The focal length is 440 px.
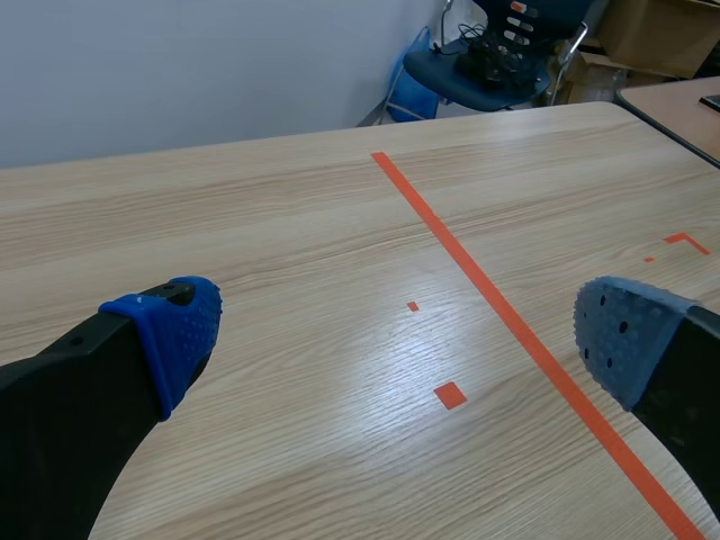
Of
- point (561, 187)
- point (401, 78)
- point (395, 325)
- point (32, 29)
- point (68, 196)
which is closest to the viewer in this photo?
point (395, 325)

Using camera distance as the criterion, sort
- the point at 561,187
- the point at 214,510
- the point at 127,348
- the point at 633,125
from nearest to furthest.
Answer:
the point at 127,348 → the point at 214,510 → the point at 561,187 → the point at 633,125

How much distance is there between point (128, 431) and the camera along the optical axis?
0.275 ft

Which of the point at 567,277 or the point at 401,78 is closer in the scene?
the point at 567,277

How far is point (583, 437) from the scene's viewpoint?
0.333 metres

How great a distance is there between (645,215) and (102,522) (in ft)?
1.957

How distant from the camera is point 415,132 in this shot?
562mm

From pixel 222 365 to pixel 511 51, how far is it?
1156mm

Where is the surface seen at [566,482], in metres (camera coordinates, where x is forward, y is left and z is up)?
(0.310, -0.143, -0.144)

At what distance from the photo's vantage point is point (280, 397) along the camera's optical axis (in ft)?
1.047

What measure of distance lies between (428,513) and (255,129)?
110.0 centimetres

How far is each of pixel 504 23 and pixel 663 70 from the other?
2.424ft

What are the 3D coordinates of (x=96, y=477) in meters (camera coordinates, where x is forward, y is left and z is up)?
(0.075, 0.046, -0.034)

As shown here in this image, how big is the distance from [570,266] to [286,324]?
0.960ft

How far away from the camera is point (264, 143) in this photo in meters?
0.505

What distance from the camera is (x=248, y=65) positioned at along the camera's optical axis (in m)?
1.045

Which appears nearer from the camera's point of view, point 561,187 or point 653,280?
point 653,280

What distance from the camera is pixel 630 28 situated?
4.592 feet

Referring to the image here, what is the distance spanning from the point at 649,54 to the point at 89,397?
6.098 ft

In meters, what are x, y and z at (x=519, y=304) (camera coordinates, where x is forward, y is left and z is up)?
(0.408, -0.143, -0.024)

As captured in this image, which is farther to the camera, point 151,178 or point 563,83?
point 563,83

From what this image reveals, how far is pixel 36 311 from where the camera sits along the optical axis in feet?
1.095

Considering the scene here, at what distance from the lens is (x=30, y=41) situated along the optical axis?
0.708 m
